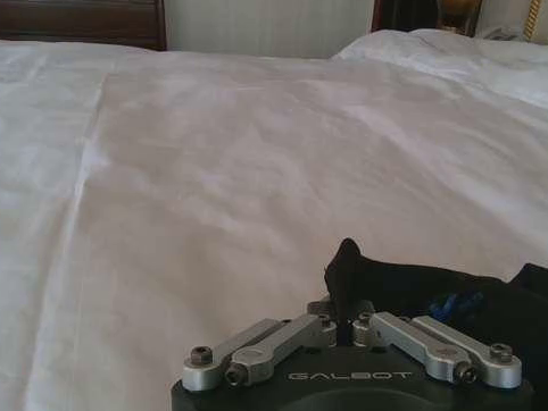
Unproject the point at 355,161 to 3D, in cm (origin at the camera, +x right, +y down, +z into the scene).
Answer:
(9.7, -5.2, 53.1)

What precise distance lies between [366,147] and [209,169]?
21.3cm

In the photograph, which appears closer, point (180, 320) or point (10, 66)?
point (180, 320)

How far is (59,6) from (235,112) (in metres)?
2.162

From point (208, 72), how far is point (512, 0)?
1.862 metres

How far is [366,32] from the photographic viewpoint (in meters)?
3.367

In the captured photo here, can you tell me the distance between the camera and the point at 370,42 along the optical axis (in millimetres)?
1426

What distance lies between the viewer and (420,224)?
40.2 centimetres

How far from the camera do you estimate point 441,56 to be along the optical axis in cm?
115.8

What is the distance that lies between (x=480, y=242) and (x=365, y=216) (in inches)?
4.09

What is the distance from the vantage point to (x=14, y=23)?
92.61 inches

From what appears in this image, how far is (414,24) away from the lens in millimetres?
3217

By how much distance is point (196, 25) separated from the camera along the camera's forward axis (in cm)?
303.9

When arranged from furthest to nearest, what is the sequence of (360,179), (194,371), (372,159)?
(372,159), (360,179), (194,371)

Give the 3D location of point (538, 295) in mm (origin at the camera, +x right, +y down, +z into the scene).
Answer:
(145, 50, 234)

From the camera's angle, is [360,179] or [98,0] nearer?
[360,179]

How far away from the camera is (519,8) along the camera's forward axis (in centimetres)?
202.6

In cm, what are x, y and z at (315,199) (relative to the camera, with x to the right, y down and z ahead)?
(4.1, -0.6, 43.7)

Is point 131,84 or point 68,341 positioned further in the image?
point 131,84

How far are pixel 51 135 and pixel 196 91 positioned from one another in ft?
0.948

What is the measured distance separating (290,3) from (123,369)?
3.278 m

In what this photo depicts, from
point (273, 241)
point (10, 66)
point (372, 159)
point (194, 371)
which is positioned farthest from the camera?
point (10, 66)

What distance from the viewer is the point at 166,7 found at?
115.96 inches
